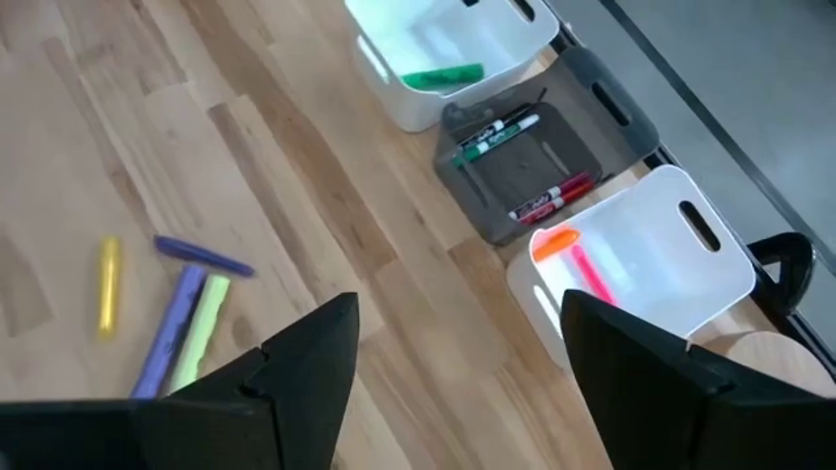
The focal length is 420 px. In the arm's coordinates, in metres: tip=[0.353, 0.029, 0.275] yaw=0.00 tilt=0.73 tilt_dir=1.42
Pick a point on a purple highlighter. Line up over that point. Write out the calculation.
Purple highlighter: at (192, 274)
Where the gripper would land: (393, 367)
Offset right in the image ≈ -0.176 m
Offset up in the image ≈ 0.072 m
Image right, in the arm's axes = (cos(yaw), sin(yaw)) = (cos(0.00), sin(0.00)) = (1.000, 0.000)
Image up, in the arm's axes = (-sin(yaw), cos(yaw)) = (0.000, 1.000)
Move = offset right · image right + offset up · image up = -0.176 · (1.000, 0.000) + 0.072 · (0.000, 1.000) = (-0.176, 0.072) m
Target = tip + move = (0.353, 0.029) + (-0.176, 0.072) = (0.177, 0.101) m
Length of the move = √((-0.176)² + 0.072²) = 0.190 m
Already lined up (within 0.02 m)? 0.190 ≥ 0.02, so no
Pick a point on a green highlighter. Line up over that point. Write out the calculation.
Green highlighter: at (216, 286)
Where the gripper would land: (393, 367)
Offset right in the image ≈ -0.155 m
Offset up in the image ≈ 0.062 m
Image right, in the arm's axes = (cos(yaw), sin(yaw)) = (cos(0.00), sin(0.00)) = (1.000, 0.000)
Image up, in the arm's axes = (-sin(yaw), cos(yaw)) = (0.000, 1.000)
Move = offset right · image right + offset up · image up = -0.155 · (1.000, 0.000) + 0.062 · (0.000, 1.000) = (-0.155, 0.062) m
Target = tip + move = (0.353, 0.029) + (-0.155, 0.062) = (0.198, 0.091) m
Length of the move = √((-0.155)² + 0.062²) = 0.167 m
Already lined up (within 0.02 m)? 0.167 ≥ 0.02, so no
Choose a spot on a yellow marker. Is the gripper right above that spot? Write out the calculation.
Yellow marker: at (111, 250)
Where the gripper would land: (393, 367)
Offset right in the image ≈ -0.246 m
Offset up in the image ≈ 0.091 m
Image right, in the arm's axes = (cos(yaw), sin(yaw)) = (cos(0.00), sin(0.00)) = (1.000, 0.000)
Image up, in the arm's axes = (-sin(yaw), cos(yaw)) = (0.000, 1.000)
Move = offset right · image right + offset up · image up = -0.246 · (1.000, 0.000) + 0.091 · (0.000, 1.000) = (-0.246, 0.091) m
Target = tip + move = (0.353, 0.029) + (-0.246, 0.091) = (0.107, 0.120) m
Length of the move = √((-0.246)² + 0.091²) = 0.262 m
Lined up (within 0.02 m)? 0.262 ≥ 0.02, so no
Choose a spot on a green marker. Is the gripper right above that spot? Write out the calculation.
Green marker: at (431, 80)
Where the gripper would land: (393, 367)
Offset right in the image ≈ 0.031 m
Offset up in the image ≈ 0.301 m
Image right, in the arm's axes = (cos(yaw), sin(yaw)) = (cos(0.00), sin(0.00)) = (1.000, 0.000)
Image up, in the arm's axes = (-sin(yaw), cos(yaw)) = (0.000, 1.000)
Move = offset right · image right + offset up · image up = 0.031 · (1.000, 0.000) + 0.301 · (0.000, 1.000) = (0.031, 0.301) m
Target = tip + move = (0.353, 0.029) + (0.031, 0.301) = (0.384, 0.330) m
Length of the move = √(0.031² + 0.301²) = 0.303 m
Lined up (within 0.02 m)? 0.303 ≥ 0.02, so no
